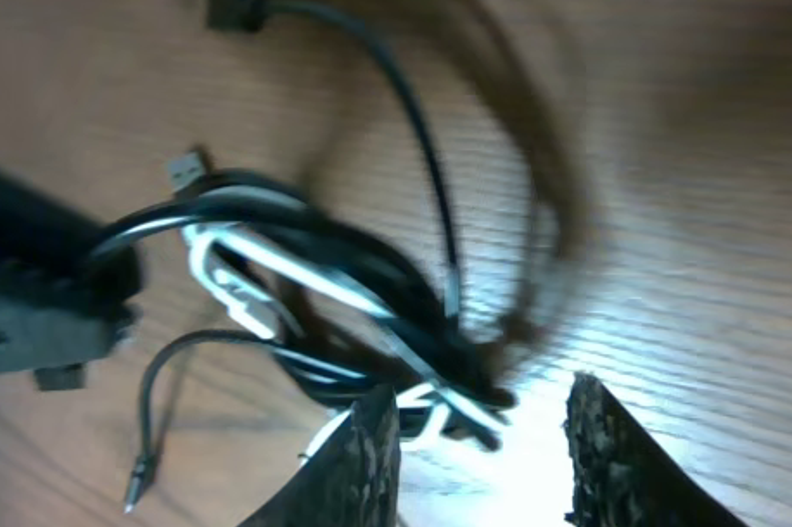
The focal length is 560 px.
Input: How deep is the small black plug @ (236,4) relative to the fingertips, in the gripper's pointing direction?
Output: Approx. 5.5 inches
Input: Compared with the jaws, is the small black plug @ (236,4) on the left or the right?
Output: Left
